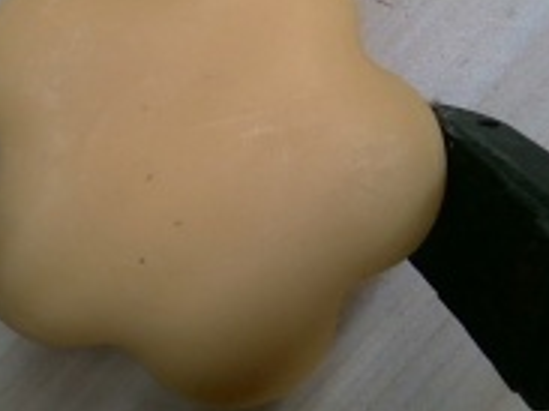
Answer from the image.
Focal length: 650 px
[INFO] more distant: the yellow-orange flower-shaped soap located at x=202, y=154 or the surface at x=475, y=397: surface at x=475, y=397
